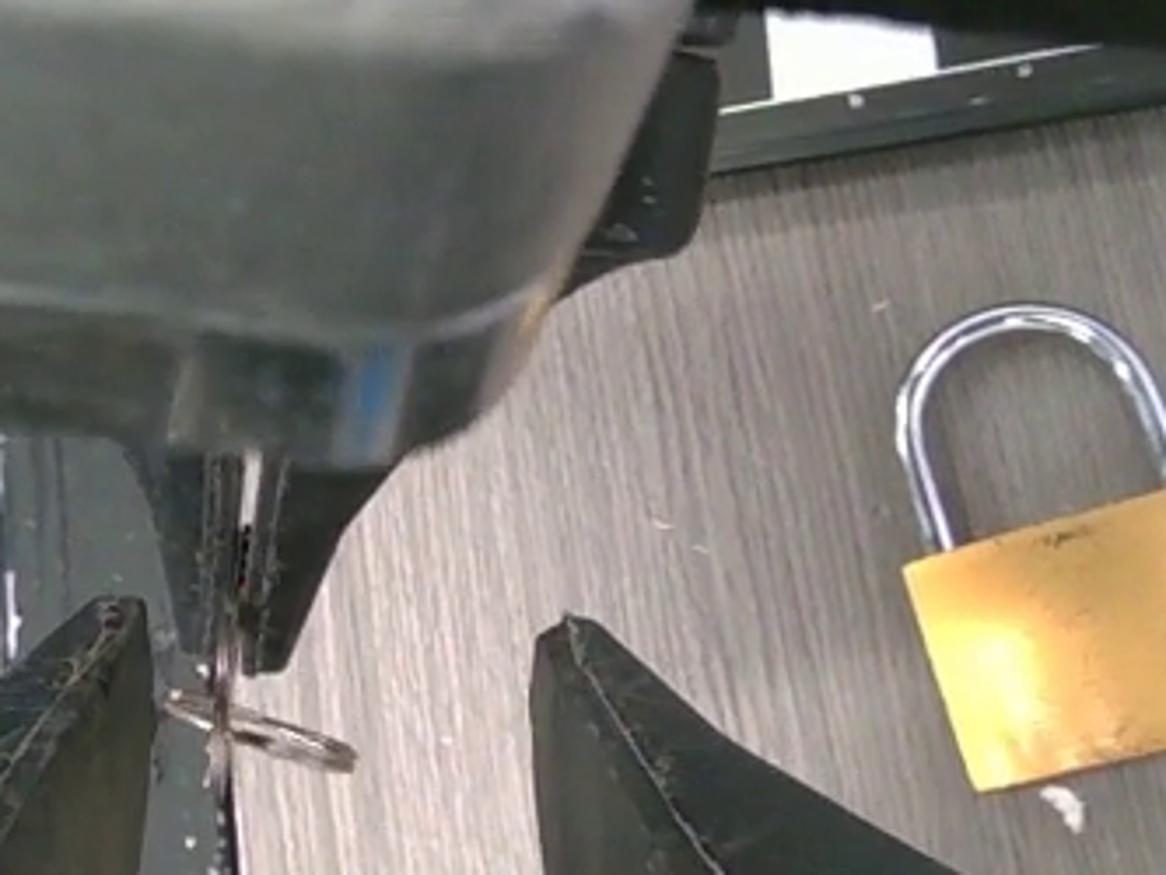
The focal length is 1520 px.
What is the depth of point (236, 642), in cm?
19.2
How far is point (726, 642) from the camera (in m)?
0.347
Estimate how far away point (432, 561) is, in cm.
37.7
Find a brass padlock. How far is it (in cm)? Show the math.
Location: (1101, 589)
Endpoints: (1008, 306), (1147, 757)
Span in the image = sqrt((1147 - 1008)^2 + (757 - 306)^2) = 472 px
Actual span ≈ 10.2 cm
Distance = focal length * actual span / span in the image = 1520 * 10.2 / 472 = 32.8 cm
